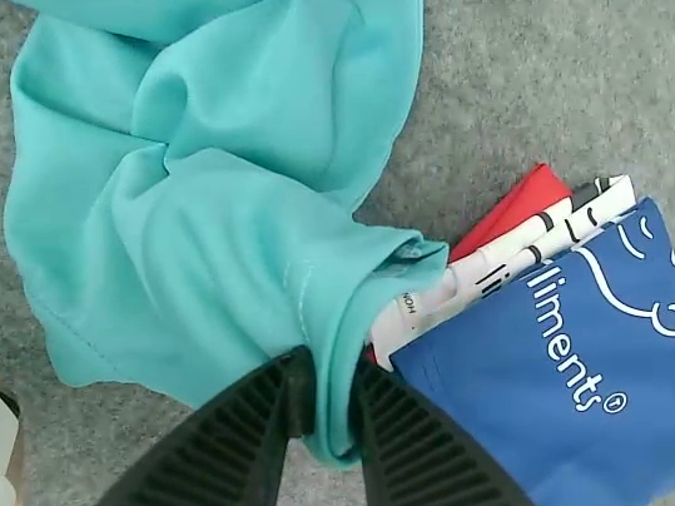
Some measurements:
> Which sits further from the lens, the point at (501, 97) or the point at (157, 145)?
The point at (501, 97)
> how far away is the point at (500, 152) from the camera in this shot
31.3 cm
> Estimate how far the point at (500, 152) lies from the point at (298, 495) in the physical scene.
22.2 cm
